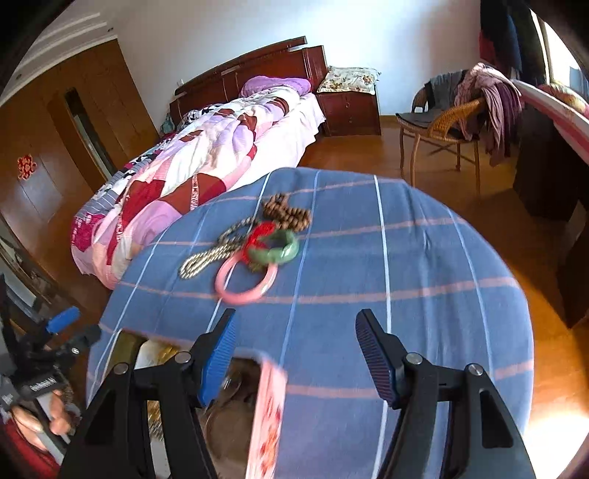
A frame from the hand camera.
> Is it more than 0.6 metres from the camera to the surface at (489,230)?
Yes.
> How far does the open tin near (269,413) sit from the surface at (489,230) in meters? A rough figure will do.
1.23 metres.
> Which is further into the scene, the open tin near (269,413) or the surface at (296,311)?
The surface at (296,311).
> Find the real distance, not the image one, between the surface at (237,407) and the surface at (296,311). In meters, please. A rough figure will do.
0.11 metres.
